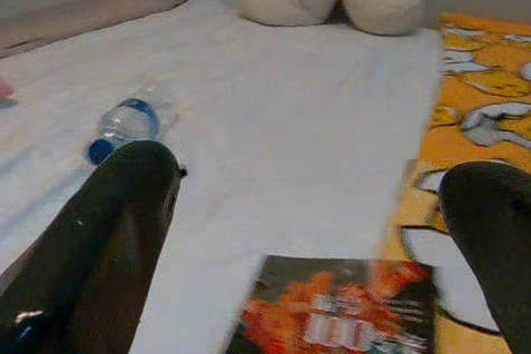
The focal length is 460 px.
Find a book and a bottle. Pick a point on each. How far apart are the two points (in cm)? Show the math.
Book: pixel (333, 333), depth ≈ 31.2 cm
Bottle: pixel (145, 116), depth ≈ 54.8 cm
Difference across the image ≈ 25.4 cm
Depth difference = 54.8 − 31.2 = 23.6 cm
Total distance = √(difference across the image² + depth difference²) = √(25.4² + 23.6²) = 34.7 cm
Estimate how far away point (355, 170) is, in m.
0.528
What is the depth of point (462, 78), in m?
0.805
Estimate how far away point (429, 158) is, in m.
0.546
